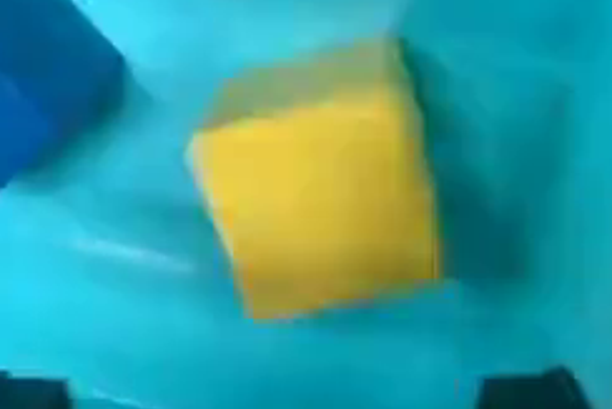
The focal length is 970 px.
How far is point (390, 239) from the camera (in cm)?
21.5
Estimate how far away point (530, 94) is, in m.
0.258
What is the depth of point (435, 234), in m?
0.214
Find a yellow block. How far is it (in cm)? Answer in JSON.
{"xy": [309, 146], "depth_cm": 20.9}
